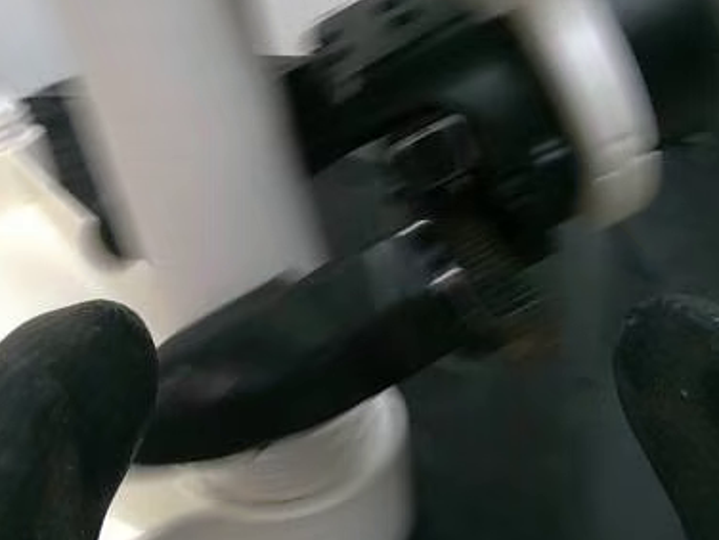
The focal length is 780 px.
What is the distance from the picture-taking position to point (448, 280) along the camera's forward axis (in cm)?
12.5

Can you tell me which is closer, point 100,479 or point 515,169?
point 100,479

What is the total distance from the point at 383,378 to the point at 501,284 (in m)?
0.025

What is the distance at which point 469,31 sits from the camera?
13.2 centimetres

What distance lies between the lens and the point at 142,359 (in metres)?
0.095

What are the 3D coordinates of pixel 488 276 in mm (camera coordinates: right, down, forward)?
(21, 1, 129)

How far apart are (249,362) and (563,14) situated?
2.93 inches

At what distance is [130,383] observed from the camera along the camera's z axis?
89mm

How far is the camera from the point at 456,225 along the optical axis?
0.431 ft

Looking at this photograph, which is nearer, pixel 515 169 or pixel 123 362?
pixel 123 362

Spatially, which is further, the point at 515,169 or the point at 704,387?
the point at 515,169

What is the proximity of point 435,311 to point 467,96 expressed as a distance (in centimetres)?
3.7

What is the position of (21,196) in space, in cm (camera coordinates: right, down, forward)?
(-16.6, -3.6, 37.1)

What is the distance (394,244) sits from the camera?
0.419ft

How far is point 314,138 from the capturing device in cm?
14.4

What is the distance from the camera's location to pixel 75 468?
0.070 metres

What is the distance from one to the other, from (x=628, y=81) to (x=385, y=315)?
56mm

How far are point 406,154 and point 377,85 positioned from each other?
0.013 metres

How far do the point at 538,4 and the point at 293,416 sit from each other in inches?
3.01

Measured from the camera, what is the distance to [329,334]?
12.3 centimetres

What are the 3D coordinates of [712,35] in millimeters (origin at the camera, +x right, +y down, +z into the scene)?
(61, -41, 137)
